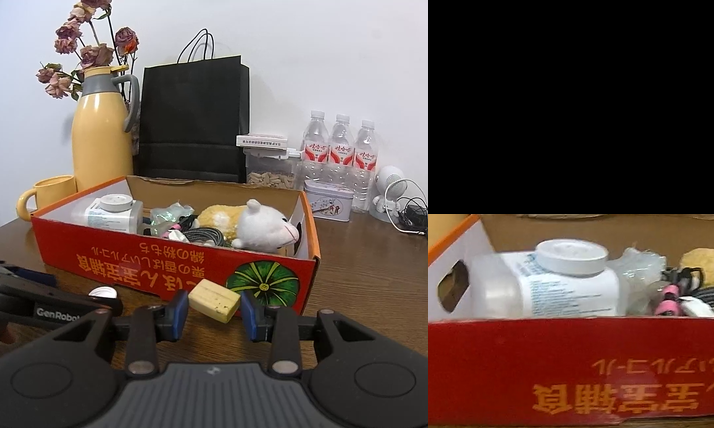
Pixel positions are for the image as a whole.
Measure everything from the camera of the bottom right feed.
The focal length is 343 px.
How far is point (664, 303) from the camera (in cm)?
22.0
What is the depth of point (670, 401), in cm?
17.3
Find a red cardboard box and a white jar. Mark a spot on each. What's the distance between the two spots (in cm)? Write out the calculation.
Red cardboard box: pixel (559, 374), depth ≈ 15.7 cm
White jar: pixel (549, 282), depth ≈ 17.0 cm
Gap across the image ≈ 4.7 cm
Depth gap = 17.0 - 15.7 = 1.3 cm
Distance = sqrt(gap across the image^2 + depth gap^2) = sqrt(4.7^2 + 1.3^2) = 4.9 cm
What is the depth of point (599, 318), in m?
0.138
